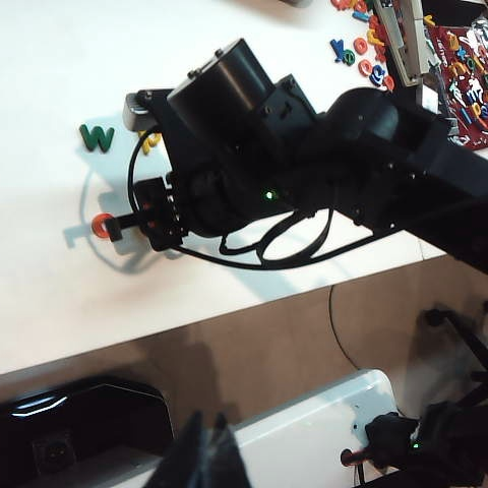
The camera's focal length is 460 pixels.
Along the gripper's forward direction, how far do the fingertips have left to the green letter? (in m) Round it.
~0.38 m.
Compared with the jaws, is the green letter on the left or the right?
Left.
